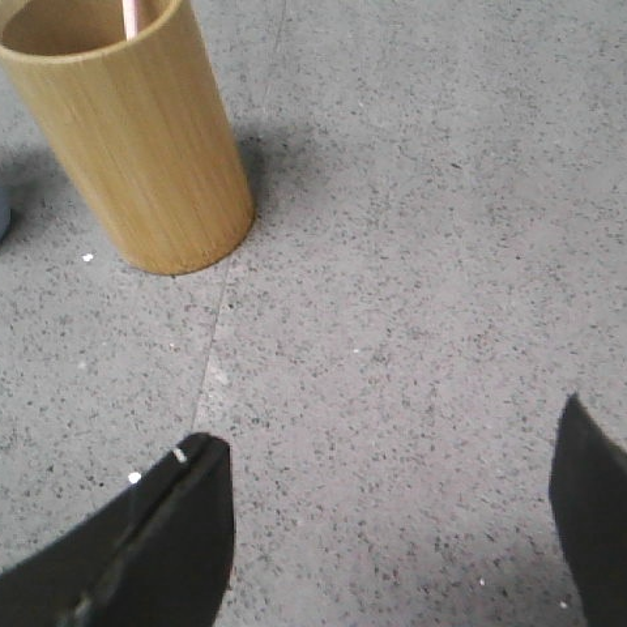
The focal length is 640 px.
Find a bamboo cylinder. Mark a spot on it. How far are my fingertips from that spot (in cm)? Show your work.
Where the fingertips would meet: pixel (391, 474), depth ≈ 11.7 cm
Bamboo cylinder: pixel (127, 111), depth ≈ 25.8 cm
Ahead = object depth - fingertip depth = 25.8 - 11.7 = 14.1 cm
Right of the fingertips ≈ -10.1 cm
Down from the fingertips ≈ -10.6 cm
Distance = sqrt(ahead^2 + right^2 + down^2) = sqrt(14.1^2 + (-10.1)^2 + (-10.6)^2) = 20.3 cm
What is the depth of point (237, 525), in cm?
26.9
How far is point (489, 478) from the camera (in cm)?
27.3
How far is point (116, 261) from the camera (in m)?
0.353
